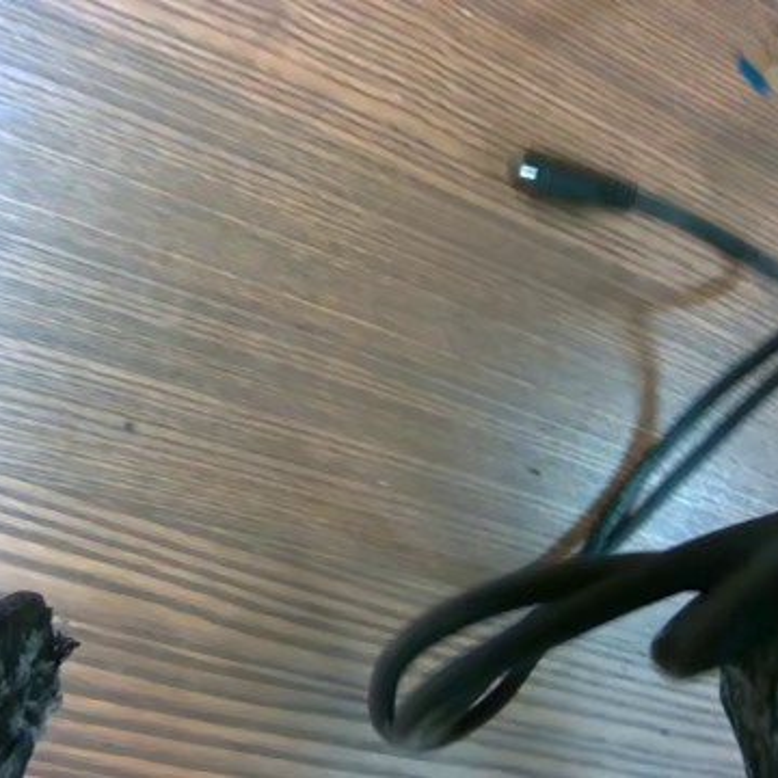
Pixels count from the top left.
How far does the hand have to reach forward to get level with the black plug at (554, 180)? Use a full sentence.
The approach depth from the fingertips to the black plug at (554, 180) is about 153 mm.
Shift the hand to face the black plug at (554, 180): how much over and up or down? Use a full sentence.
The planar move that aligns the end effector with the black plug at (554, 180) is 49 mm right and 35 mm up.
